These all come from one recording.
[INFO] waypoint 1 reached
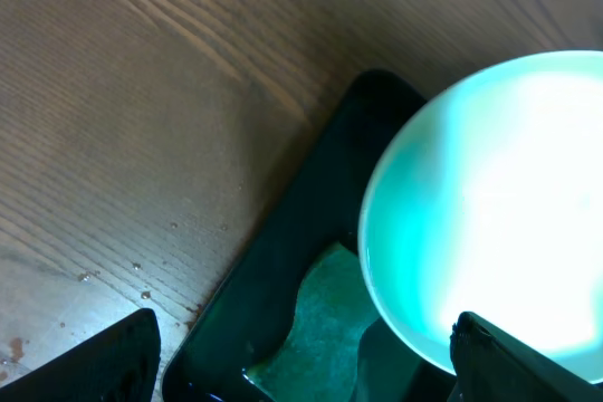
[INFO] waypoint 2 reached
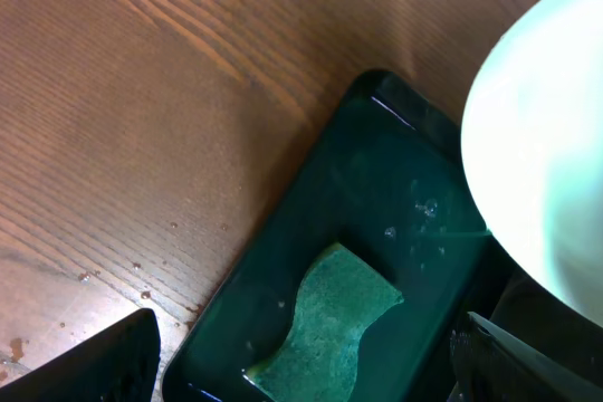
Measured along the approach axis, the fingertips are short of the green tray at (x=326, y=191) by 0.189 m.
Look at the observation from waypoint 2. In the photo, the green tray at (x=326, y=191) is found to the right of the gripper.
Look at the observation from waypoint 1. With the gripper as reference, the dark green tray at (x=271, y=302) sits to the left.
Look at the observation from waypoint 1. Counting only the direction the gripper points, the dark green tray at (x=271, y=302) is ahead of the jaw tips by 0.141 m.
